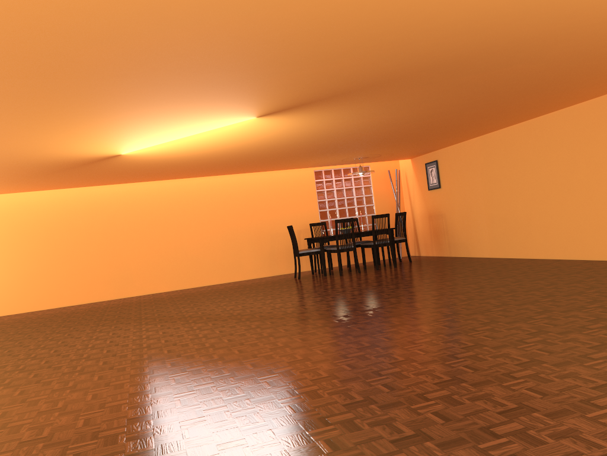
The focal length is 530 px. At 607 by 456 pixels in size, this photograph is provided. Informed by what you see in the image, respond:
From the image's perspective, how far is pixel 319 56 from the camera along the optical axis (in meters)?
3.07

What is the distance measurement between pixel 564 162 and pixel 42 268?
7216 millimetres

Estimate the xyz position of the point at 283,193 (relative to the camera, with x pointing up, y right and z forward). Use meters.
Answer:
(0.59, -0.34, 8.97)

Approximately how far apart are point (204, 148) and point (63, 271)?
3.73 m

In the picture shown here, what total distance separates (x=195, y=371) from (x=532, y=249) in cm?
511

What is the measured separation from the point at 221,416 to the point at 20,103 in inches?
93.4

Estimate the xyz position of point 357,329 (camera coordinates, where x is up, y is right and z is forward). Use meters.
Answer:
(-0.69, 0.37, 3.58)

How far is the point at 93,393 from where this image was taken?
2.76 meters

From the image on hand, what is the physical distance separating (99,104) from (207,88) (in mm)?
738

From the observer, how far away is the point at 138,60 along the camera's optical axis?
109 inches

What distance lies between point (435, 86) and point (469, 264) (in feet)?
11.0

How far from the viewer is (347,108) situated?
179 inches

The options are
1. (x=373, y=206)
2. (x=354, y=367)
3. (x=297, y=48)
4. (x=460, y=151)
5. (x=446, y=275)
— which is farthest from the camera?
(x=373, y=206)

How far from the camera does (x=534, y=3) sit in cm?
266

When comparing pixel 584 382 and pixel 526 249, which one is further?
pixel 526 249

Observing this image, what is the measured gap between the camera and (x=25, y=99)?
3.21 m

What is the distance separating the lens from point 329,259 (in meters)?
8.63

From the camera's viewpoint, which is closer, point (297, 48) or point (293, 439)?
point (293, 439)

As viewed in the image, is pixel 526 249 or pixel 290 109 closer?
pixel 290 109

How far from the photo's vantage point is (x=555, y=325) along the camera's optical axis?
3.03m

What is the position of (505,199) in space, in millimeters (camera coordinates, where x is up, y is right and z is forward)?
(383, 2699, 7009)

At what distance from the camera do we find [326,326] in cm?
385

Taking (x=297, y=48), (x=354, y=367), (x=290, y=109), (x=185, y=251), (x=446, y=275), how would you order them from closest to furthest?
(x=354, y=367) < (x=297, y=48) < (x=290, y=109) < (x=446, y=275) < (x=185, y=251)
